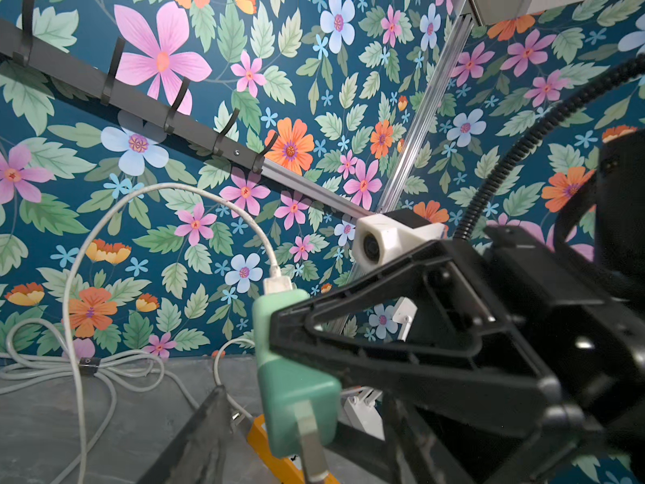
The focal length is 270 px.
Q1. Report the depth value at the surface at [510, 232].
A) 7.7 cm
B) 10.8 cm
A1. B

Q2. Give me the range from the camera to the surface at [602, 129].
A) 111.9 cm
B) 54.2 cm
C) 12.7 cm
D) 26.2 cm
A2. B

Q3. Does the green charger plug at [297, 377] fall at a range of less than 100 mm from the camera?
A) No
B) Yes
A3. B

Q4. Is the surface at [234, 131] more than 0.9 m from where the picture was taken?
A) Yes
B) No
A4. B

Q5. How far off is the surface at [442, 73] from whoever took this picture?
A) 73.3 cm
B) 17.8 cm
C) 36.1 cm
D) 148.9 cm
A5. A

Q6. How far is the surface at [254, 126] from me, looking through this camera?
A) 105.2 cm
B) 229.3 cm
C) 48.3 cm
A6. C

